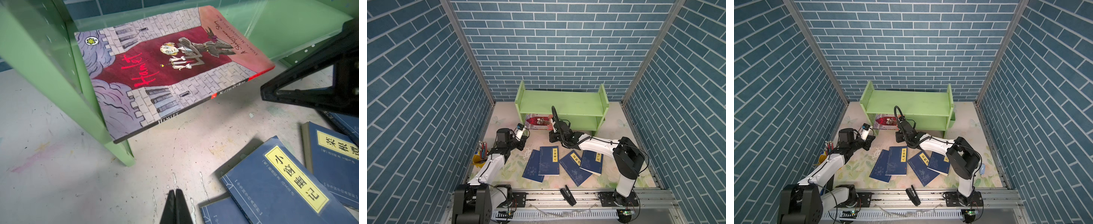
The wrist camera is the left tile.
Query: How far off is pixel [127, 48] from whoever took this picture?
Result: about 14.4 centimetres
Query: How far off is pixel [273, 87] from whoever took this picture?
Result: about 13.3 centimetres
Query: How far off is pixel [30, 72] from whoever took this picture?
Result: about 5.5 centimetres
